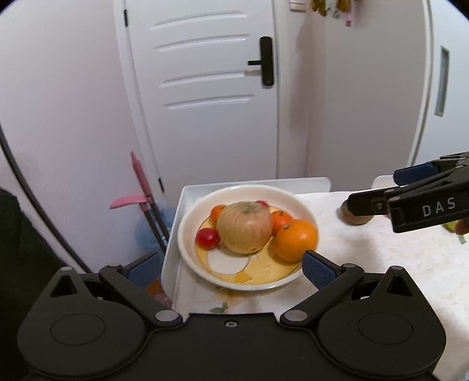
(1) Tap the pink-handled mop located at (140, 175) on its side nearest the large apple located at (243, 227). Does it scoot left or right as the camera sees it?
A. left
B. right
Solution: A
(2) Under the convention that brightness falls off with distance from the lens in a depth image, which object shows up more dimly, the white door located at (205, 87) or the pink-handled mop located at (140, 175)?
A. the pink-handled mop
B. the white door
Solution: B
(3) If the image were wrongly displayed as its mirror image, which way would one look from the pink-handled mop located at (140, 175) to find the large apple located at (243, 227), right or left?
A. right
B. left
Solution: B
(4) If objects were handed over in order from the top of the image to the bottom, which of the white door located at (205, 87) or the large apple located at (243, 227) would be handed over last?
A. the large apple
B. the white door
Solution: A
